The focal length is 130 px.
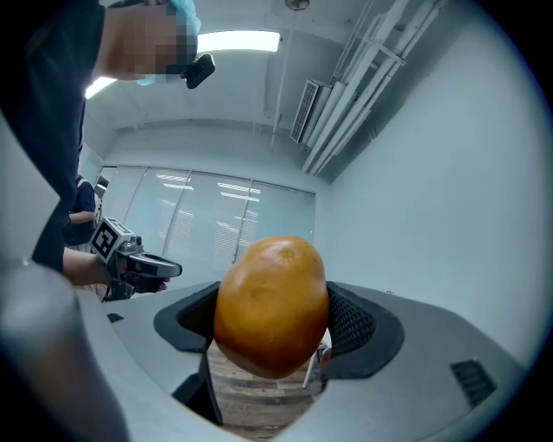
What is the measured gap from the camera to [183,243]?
1738 mm

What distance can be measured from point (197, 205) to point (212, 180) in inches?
19.41

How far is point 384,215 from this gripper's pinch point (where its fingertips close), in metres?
1.417

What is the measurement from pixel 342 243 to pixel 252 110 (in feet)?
8.790

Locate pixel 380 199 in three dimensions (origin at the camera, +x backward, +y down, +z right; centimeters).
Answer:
(-112.8, -19.7, 107.8)

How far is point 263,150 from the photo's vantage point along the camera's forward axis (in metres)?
2.413

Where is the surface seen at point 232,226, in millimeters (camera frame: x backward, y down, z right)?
(-1927, 118, -656)

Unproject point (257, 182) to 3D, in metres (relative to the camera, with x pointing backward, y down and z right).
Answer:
(-2.200, -0.630, -0.312)

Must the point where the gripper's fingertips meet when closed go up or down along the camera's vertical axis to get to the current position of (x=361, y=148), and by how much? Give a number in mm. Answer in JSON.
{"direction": "up", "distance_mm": 1044}

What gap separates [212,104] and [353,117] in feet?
7.691

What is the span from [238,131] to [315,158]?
5.796 feet

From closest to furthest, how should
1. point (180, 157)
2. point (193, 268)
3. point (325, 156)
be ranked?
point (193, 268) < point (325, 156) < point (180, 157)

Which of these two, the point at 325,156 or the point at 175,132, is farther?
the point at 175,132

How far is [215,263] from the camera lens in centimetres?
173.9

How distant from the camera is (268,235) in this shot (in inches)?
77.53

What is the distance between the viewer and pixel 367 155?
138.7 centimetres

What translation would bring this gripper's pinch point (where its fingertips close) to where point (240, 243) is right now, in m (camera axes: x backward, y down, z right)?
(-1.767, 0.317, -0.515)

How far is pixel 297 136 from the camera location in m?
1.790

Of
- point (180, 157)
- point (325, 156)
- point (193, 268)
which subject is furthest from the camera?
point (180, 157)

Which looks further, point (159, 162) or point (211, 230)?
point (159, 162)

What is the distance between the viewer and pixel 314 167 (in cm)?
217.9

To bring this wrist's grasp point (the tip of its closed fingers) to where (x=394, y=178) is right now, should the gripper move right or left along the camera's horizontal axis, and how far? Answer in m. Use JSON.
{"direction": "right", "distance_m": 1.140}

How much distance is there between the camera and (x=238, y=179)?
85.39 inches

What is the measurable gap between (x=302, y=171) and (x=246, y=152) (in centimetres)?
115.0

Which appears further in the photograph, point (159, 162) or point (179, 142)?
point (179, 142)

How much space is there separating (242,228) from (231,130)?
86.45 inches

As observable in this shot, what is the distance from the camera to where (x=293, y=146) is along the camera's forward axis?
2.550 meters
